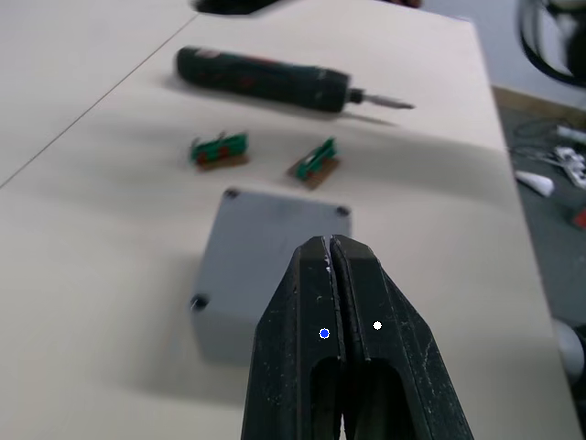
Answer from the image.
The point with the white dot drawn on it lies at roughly 6.1 cm from the camera.
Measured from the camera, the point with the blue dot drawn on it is 6.1 cm away.
